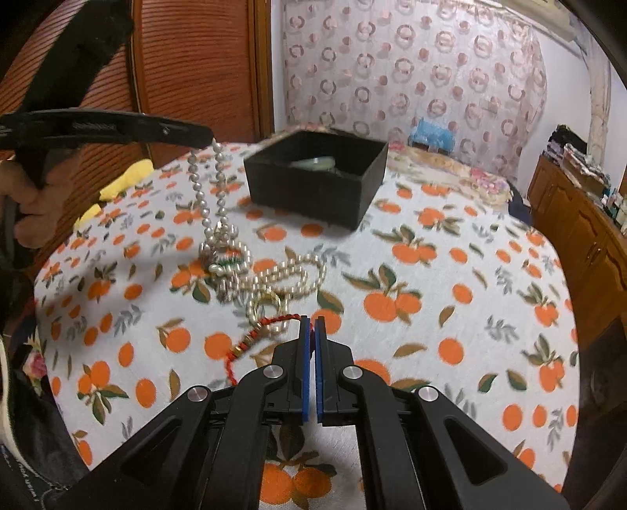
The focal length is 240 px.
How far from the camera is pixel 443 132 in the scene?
1536mm

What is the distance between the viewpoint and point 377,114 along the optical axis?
1.736 m

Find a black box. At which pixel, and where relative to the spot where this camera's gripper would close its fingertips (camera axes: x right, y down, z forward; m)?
(318, 181), offset (0.004, -0.112, 0.082)

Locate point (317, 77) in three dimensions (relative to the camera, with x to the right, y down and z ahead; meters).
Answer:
(0.045, -1.669, 1.693)

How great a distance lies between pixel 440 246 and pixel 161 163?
1.041m

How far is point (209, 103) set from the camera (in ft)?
2.927

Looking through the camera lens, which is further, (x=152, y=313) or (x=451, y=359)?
(x=152, y=313)

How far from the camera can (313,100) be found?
6.115ft

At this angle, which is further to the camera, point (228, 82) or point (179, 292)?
point (228, 82)

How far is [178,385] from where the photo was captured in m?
0.128

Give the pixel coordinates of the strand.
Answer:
(220,196)

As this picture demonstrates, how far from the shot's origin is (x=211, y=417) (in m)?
0.061

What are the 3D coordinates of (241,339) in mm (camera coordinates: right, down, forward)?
(-49, 52, 156)

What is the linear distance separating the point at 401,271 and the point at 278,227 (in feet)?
0.414

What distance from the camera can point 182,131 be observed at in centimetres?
13.0

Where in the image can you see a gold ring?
[269, 304]

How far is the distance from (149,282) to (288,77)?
2.387 meters

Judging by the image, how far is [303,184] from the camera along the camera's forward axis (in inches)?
8.71

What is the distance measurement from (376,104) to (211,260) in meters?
2.096

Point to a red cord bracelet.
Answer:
[255, 337]

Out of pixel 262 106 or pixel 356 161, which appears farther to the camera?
pixel 262 106

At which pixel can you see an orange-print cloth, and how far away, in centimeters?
(431, 294), 17.8 centimeters
